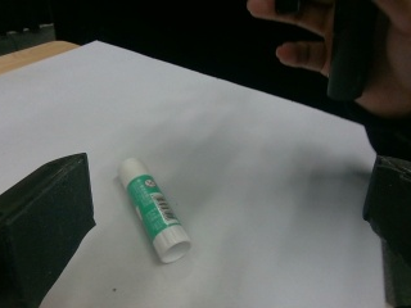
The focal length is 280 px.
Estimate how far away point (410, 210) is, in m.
0.070
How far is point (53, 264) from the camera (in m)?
0.067
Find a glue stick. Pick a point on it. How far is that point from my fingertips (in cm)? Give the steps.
Where the fingertips would meet: at (225, 172), depth ≈ 11.4 cm
Glue stick: at (154, 208), depth ≈ 21.2 cm
Forward = object depth - fingertip depth = 21.2 - 11.4 = 9.8 cm
Right of the fingertips ≈ -4.5 cm
Down from the fingertips ≈ 3.4 cm
Straight-line distance = sqrt(forward^2 + right^2 + down^2) = sqrt(9.8^2 + (-4.5)^2 + 3.4^2) = 11.3 cm
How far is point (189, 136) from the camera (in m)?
0.332
